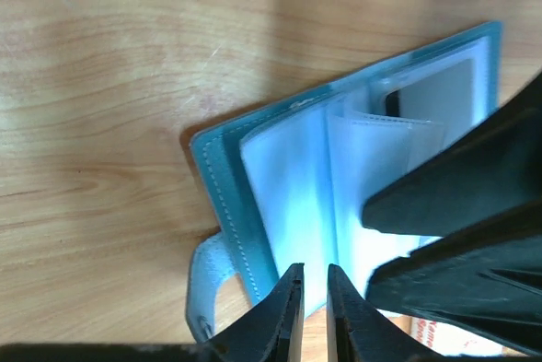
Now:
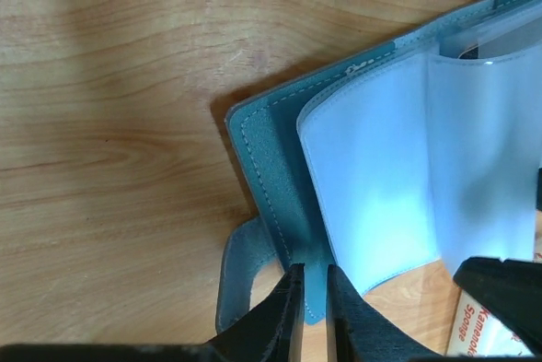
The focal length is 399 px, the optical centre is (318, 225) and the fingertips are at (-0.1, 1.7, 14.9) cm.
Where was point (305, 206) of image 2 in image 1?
[256, 226]
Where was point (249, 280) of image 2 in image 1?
[213, 294]
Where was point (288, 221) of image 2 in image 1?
[245, 236]
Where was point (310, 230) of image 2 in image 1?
[261, 247]
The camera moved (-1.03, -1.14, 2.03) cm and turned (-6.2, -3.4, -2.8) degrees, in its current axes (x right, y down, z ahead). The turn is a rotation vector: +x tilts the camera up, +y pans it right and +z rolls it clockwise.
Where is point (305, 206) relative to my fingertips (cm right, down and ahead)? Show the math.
Same point in image 1: (256, 226)
Lens distortion: small
Without the rotation = (256, 226) rotated by (6.2, 3.4, 2.8) degrees = (281, 180)
Shift in y = 180 - 206 = -26 px
Pixels from centre = 180 - 225 = -45 px
Depth = (focal length * move down - pixels from centre * move ahead) / shift = (399 * (-1.14) - (-45) * 2.03) / (-26) = (-454.86 - (-91.35)) / (-26) = -363.51 / (-26) = 14.0 cm
Right of the camera = (x - centre x) * depth / focal length = (305 - 318) * 14.0 / 399 = -0.5 cm
Down from the camera = (y - centre y) * depth / focal length = (206 - 225) * 14.0 / 399 = -0.7 cm
From the fingertips = (right, down, depth) - fingertips = (-0.5, -0.7, 14.0) - (-0.1, 1.7, 14.9) = (-0.4, -2.4, -0.9) cm
Between the fingers? no
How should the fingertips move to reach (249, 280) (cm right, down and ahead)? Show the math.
Same point in image 1: (213, 294)
Lens distortion: small
Without the rotation = (213, 294) rotated by (6.2, 3.4, 2.8) degrees = (237, 245)
Shift in y = 245 - 280 = -35 px
Pixels from centre = 245 - 225 = 20 px
Depth = (focal length * move down - pixels from centre * move ahead) / shift = (399 * (-1.14) - 20 * 2.03) / (-35) = (-454.86 - 40.6) / (-35) = -495.46 / (-35) = 14.2 cm
Right of the camera = (x - centre x) * depth / focal length = (249 - 318) * 14.2 / 399 = -2.5 cm
Down from the camera = (y - centre y) * depth / focal length = (280 - 225) * 14.2 / 399 = 2.0 cm
From the fingertips = (right, down, depth) - fingertips = (-2.5, 2.0, 14.2) - (-0.1, 1.7, 14.9) = (-2.4, 0.3, -0.7) cm
Between the fingers? maybe
